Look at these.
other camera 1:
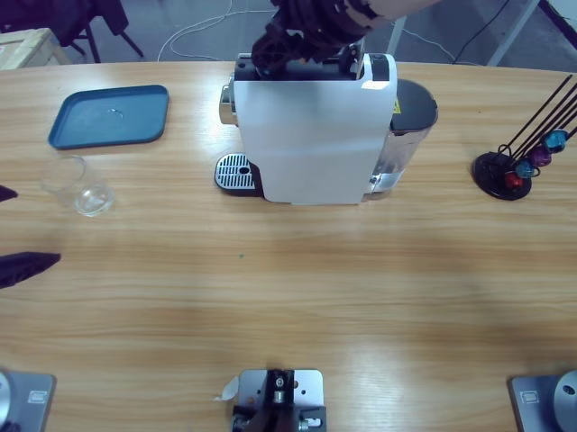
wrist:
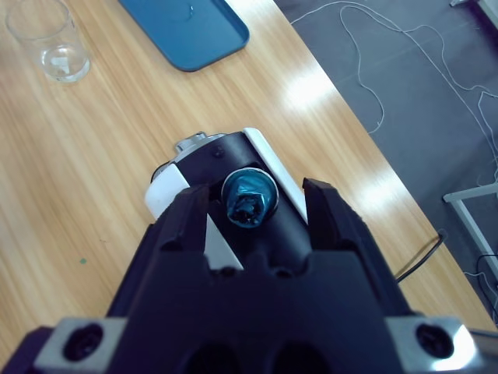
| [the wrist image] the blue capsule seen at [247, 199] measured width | 33 mm |
